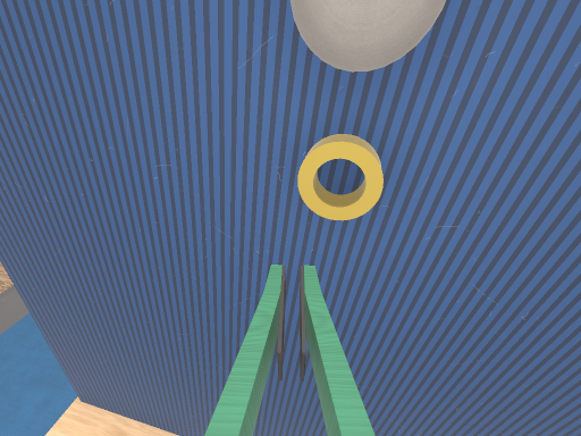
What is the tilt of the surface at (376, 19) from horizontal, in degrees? 30
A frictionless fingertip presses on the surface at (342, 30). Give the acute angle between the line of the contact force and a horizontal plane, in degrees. 53
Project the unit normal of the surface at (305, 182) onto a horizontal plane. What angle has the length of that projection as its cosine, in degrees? 90
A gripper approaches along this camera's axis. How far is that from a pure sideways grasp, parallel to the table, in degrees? 57
